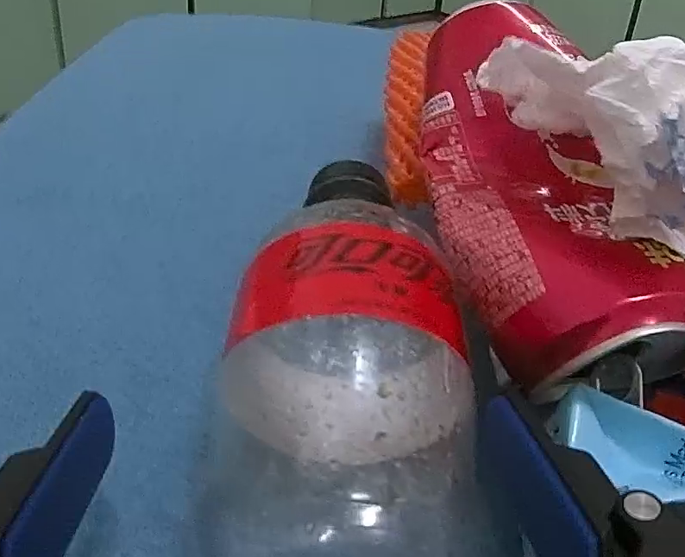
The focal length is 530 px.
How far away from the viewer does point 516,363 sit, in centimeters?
12.6 centimeters
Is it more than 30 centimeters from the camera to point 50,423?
no
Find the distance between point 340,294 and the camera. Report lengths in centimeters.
11.4 centimeters
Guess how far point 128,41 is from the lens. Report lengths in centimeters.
39.0 centimeters
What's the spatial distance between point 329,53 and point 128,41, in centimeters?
17.2 centimeters
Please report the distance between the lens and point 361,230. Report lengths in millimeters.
133 millimeters
